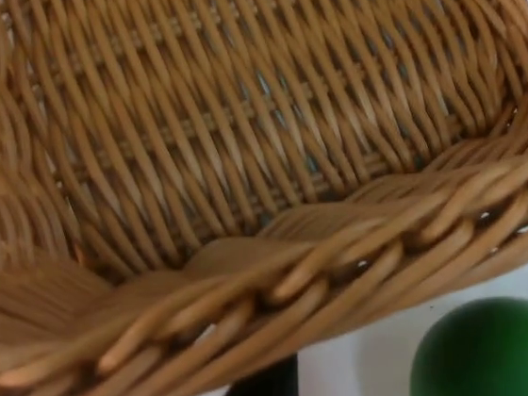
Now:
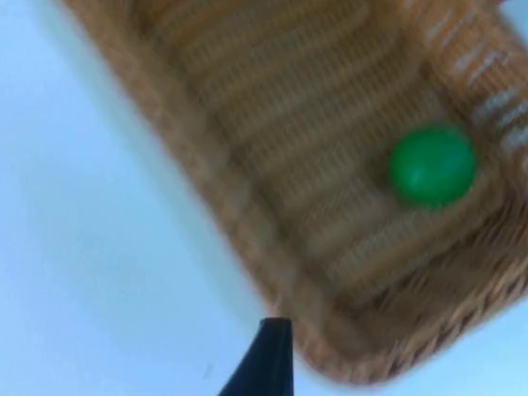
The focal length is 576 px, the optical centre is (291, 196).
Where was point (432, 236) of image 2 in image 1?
[327, 157]
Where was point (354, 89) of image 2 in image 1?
out of view
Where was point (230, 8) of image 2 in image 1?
out of view
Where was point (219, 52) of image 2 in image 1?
out of view
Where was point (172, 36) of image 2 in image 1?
out of view
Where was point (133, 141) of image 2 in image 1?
out of view
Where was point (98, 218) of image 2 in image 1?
out of view
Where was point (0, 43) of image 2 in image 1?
out of view
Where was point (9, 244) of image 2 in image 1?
out of view
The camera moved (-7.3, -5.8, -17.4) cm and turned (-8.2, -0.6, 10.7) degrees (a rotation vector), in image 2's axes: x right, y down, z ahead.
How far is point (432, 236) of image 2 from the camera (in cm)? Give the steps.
Match in image 1: (327, 157)
Lens distortion: small
With the camera's turn undone = (327, 157) rotated by (8.2, 0.6, -10.7) degrees = (318, 66)
Shift in y = 66 - 236 = -170 px
Pixels from centre = 66 - 196 = -130 px
Depth = (focal length × move down - pixels from centre × move ahead) / shift = (576 × (-5.8) - (-130) × (-17.4)) / (-170) = (-3340.8 - 2262) / (-170) = -5602.8 / (-170) = 33.0 cm
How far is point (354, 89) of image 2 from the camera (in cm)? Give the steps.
Match in image 1: out of view, so can't triangulate
Depth ≈ 34.5 cm
